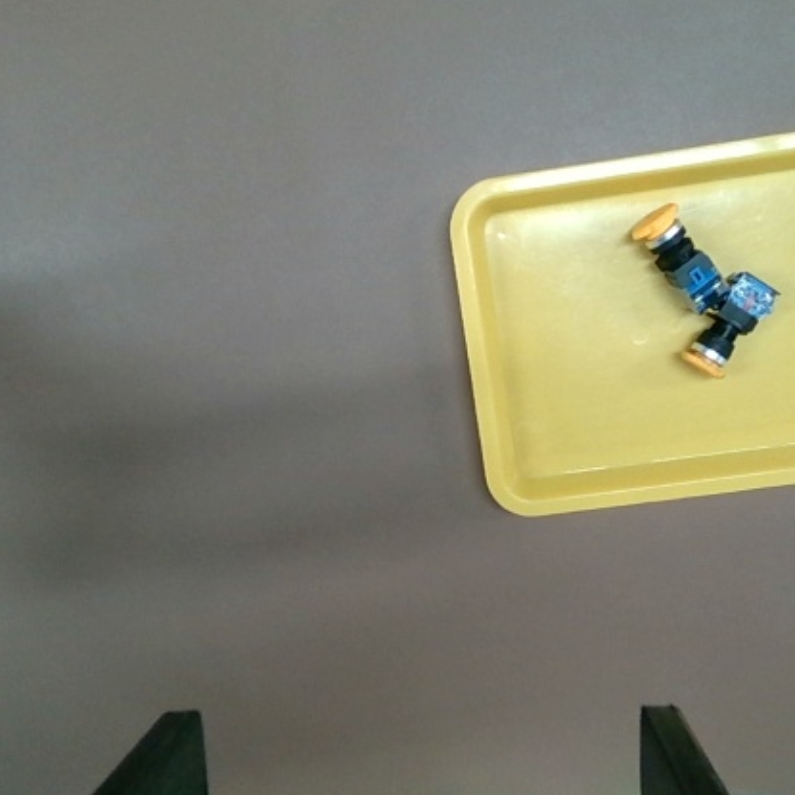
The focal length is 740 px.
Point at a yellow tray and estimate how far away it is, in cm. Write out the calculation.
Pixel: (592, 418)
Opposite edges: (671, 154), (720, 491)
Apparent span = √((720 − 671)² + (491 − 154)²) = 341 px
Actual span ≈ 26.2 cm
Distance from the camera = focal length × actual span ÷ apparent span = 740 × 26.2 ÷ 341 = 56.9 cm
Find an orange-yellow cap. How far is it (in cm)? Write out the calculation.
Pixel: (661, 219)
Opposite edges: (633, 239), (676, 210)
Apparent span = √((676 − 633)² + (239 − 210)²) = 52 px
Actual span ≈ 3.6 cm
Distance from the camera = focal length × actual span ÷ apparent span = 740 × 3.6 ÷ 52 = 51.2 cm
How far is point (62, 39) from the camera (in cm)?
54.9
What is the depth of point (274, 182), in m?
0.570
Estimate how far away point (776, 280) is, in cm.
57.5
